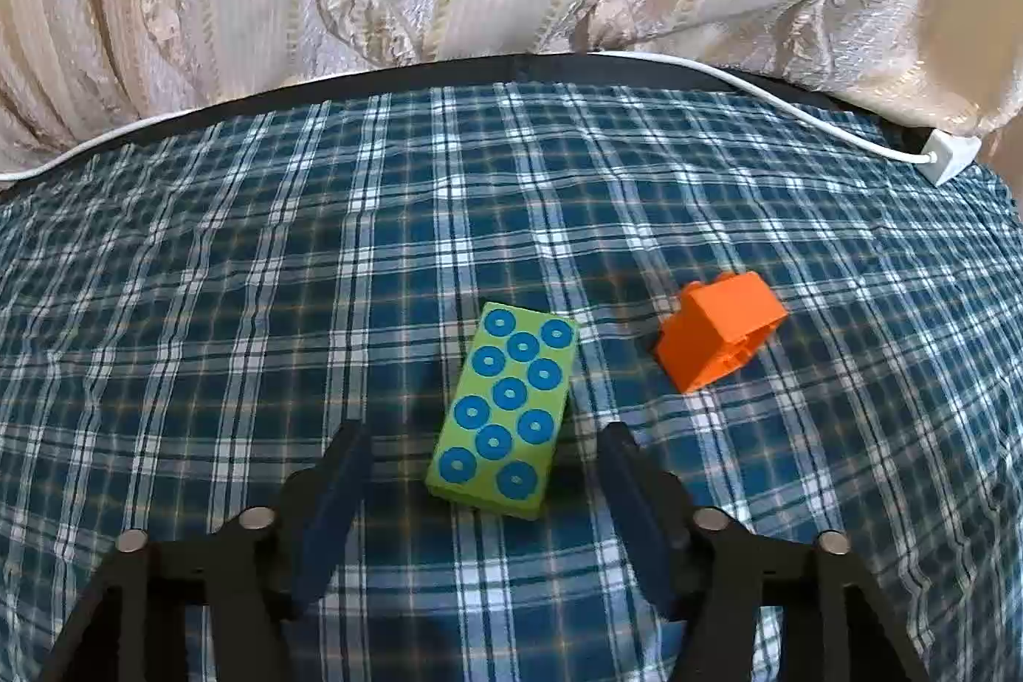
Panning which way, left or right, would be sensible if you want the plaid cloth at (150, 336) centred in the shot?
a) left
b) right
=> a) left
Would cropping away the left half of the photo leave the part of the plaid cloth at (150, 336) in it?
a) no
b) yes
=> a) no
